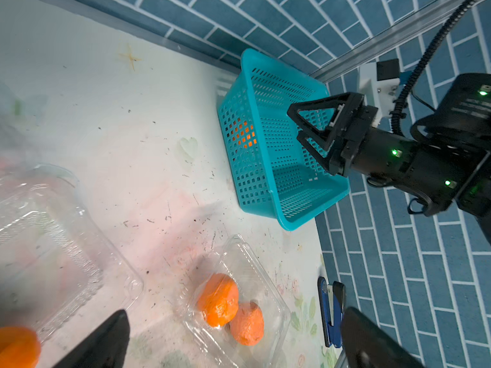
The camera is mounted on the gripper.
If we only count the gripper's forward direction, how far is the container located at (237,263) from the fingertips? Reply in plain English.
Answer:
Roughly 22 cm ahead of the tips.
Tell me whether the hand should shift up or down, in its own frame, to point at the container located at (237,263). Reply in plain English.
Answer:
Go down.
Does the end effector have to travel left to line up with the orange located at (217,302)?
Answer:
yep
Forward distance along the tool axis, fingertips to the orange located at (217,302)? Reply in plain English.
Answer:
Something like 13 cm.
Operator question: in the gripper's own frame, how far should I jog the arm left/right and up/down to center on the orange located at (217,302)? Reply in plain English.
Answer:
It's 2 cm to the left and 17 cm down.
